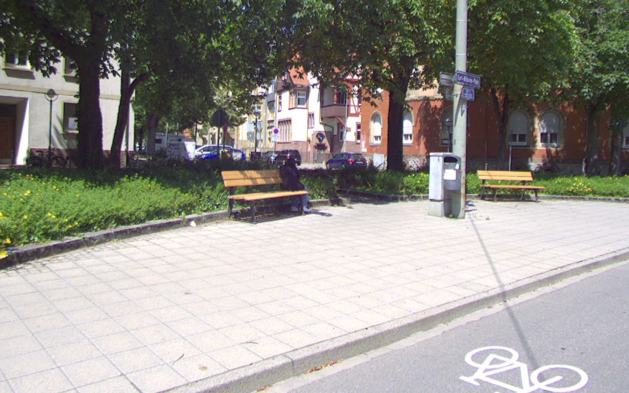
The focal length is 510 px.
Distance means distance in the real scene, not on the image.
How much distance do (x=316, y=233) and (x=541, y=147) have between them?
3308 centimetres

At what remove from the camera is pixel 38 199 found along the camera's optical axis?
6.11 m

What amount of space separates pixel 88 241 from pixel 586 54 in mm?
19251

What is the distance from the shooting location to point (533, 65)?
64.7ft

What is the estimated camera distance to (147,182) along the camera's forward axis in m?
8.62

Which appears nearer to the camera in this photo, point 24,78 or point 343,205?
point 343,205

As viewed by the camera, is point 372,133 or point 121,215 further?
point 372,133

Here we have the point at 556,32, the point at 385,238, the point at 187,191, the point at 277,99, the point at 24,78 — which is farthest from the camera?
the point at 277,99

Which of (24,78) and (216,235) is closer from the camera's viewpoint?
(216,235)

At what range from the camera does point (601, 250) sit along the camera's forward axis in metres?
8.33

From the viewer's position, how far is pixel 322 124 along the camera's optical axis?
57986 millimetres

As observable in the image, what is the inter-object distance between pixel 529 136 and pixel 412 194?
86.8 ft

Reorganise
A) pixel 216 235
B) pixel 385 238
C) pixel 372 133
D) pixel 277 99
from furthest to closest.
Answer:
pixel 277 99 → pixel 372 133 → pixel 385 238 → pixel 216 235

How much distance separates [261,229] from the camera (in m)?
7.99

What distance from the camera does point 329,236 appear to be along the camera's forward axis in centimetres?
785

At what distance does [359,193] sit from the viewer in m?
15.1

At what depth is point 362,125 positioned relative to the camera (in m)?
45.2

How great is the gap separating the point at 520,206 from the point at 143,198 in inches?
399

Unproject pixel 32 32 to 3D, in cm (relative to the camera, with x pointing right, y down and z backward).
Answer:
(-622, -347, -1057)

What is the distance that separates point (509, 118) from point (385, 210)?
28.8m

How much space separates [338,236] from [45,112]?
75.6ft

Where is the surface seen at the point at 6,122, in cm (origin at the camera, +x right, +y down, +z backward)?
(-1571, -360, -2461)

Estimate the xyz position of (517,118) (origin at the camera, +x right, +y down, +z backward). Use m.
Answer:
(14.03, -5.32, -37.21)
